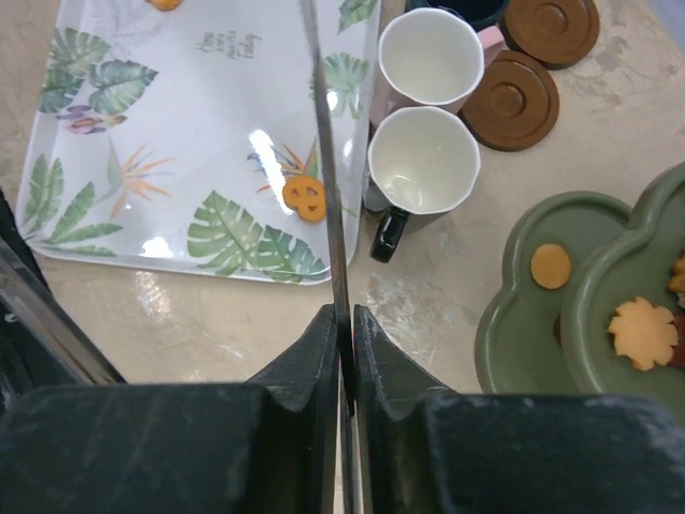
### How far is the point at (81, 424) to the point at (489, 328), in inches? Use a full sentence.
The Euclidean distance from the point at (81, 424) to the point at (489, 328) measures 15.5 in.

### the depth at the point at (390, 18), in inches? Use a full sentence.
The camera is separated from the point at (390, 18) by 17.5 in.

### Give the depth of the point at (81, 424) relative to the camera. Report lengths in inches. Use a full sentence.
From where the picture was taken, the point at (81, 424) is about 1.3 in away.

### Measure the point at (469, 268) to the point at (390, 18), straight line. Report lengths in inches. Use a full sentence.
A straight line from the point at (469, 268) to the point at (390, 18) would be 10.9 in long.

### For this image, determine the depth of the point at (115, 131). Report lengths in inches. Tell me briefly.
The camera depth at the point at (115, 131) is 15.7 in.

